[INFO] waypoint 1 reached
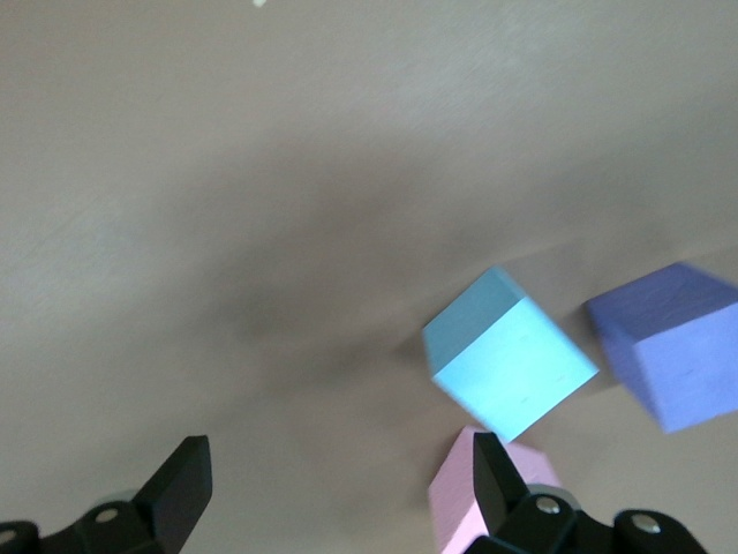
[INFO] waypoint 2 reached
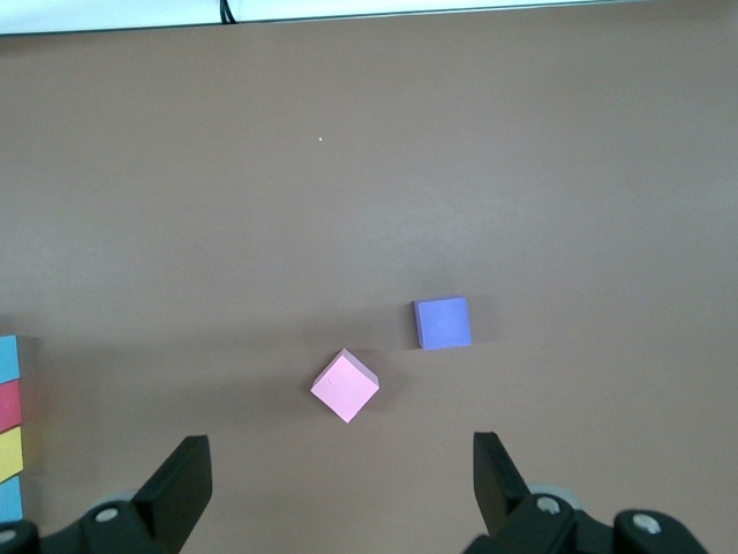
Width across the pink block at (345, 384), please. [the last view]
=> Roughly 66 millimetres.
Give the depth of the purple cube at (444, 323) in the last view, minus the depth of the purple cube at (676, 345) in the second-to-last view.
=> 330 millimetres.
